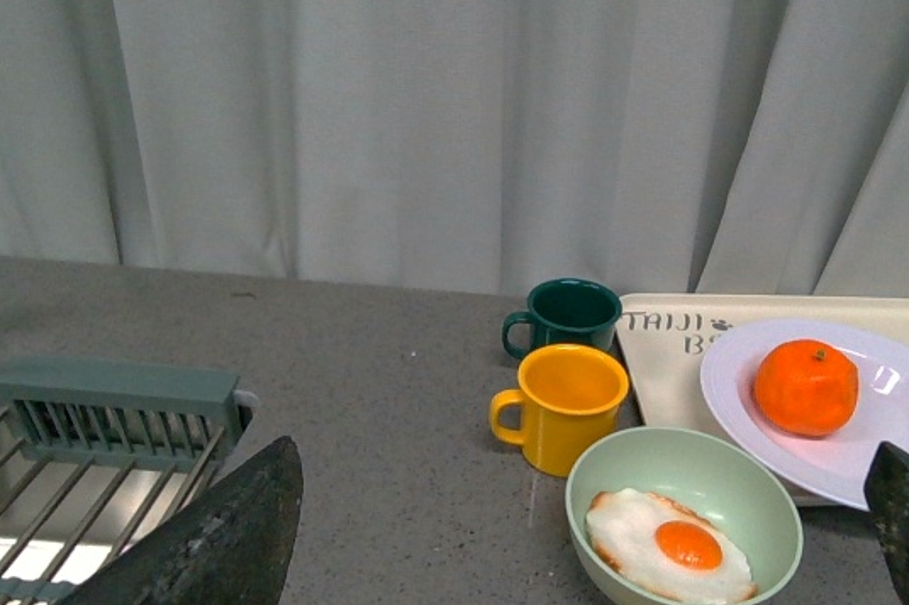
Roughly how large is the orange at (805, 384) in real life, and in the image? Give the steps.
Real size ~ 7.3 cm
Endpoints: (805, 339), (805, 436)
Size in pixels = 436 - 339 = 97 px
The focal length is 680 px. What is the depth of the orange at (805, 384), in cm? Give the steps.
Distance = focal length * real size / size in pixels = 680 * 7.3 / 97 = 51.2 cm
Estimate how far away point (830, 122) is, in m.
0.580
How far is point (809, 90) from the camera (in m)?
0.557
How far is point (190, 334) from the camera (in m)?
0.609
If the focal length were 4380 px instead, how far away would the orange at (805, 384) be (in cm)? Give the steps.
Distance = focal length * real size / size in pixels = 4380 * 7.3 / 97 = 329.6 cm
